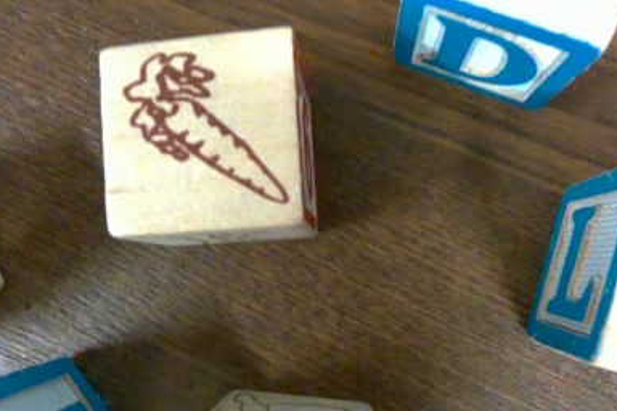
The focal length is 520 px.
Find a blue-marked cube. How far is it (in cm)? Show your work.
Location: (508, 32)
Opposite edges: (396, 40), (609, 40)
Size in the image = 609 - 396 = 213 px
True size ≈ 3.6 cm
Distance = focal length × true size / size in the image = 520 × 3.6 / 213 = 8.8 cm
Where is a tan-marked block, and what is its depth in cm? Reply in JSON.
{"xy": [208, 150], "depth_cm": 8.0}
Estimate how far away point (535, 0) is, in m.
0.078
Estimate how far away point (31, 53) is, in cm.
11.8
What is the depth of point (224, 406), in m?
0.094
